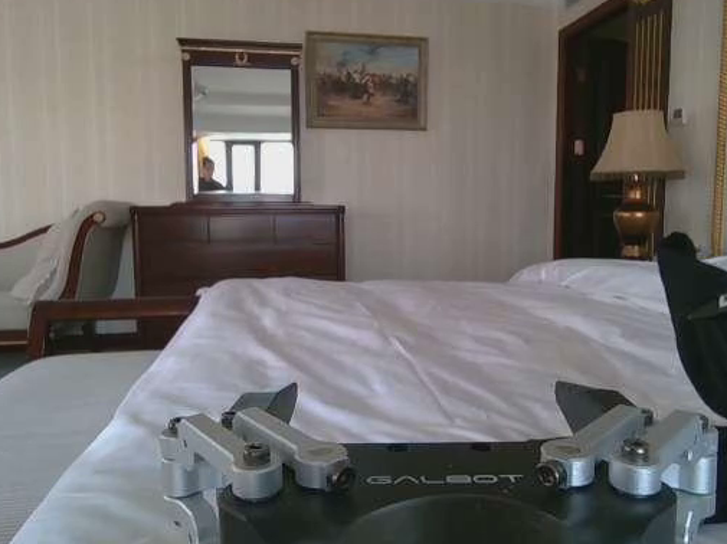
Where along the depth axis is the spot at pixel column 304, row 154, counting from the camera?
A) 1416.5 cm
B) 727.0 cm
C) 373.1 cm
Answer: C
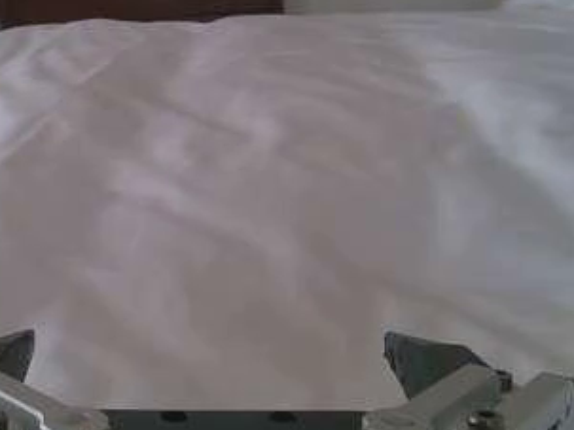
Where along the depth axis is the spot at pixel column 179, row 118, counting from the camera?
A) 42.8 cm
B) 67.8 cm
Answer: B
